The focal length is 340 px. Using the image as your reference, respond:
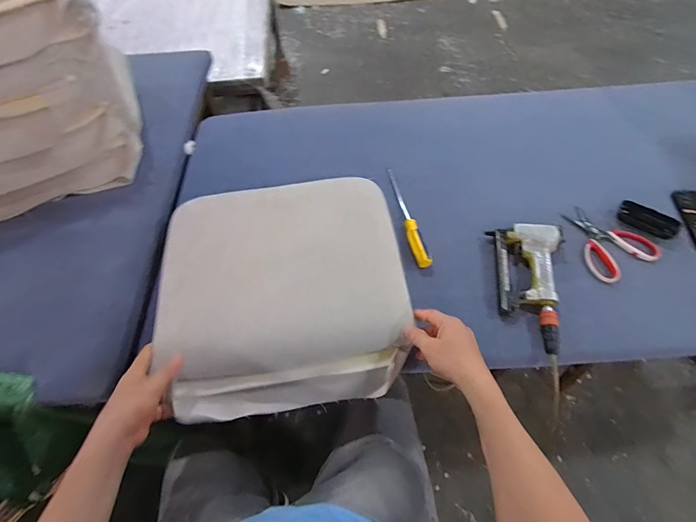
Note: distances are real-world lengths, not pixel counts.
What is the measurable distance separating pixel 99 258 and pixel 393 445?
657 millimetres

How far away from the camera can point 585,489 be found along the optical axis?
105.0cm

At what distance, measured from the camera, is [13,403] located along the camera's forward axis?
20.76 inches

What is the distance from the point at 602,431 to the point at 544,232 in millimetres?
954

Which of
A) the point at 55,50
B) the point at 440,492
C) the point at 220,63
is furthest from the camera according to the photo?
the point at 220,63

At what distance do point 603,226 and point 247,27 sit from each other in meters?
1.482

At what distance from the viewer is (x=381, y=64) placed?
8.107ft

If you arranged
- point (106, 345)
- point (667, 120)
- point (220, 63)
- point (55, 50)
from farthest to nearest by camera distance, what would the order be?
point (220, 63), point (667, 120), point (55, 50), point (106, 345)

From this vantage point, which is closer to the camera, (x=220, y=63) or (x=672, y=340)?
(x=672, y=340)

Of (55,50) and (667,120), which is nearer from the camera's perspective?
(55,50)

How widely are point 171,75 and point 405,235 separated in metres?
0.824

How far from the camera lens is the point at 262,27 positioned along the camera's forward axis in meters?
1.447

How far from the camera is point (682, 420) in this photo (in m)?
1.068

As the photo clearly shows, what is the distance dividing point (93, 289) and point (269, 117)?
0.602m

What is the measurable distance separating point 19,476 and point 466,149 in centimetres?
115.3

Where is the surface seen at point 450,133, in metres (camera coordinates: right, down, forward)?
(0.277, -0.344, 0.917)

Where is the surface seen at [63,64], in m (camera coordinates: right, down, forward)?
(-0.541, -0.373, 0.646)

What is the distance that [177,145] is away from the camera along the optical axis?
87.3 centimetres

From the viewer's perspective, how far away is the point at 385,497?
50.4 cm

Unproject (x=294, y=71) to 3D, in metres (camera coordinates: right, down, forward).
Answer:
(-0.372, -1.311, 2.350)

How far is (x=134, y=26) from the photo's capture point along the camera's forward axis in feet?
4.902

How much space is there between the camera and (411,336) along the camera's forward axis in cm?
54.3

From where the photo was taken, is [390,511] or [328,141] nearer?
[390,511]
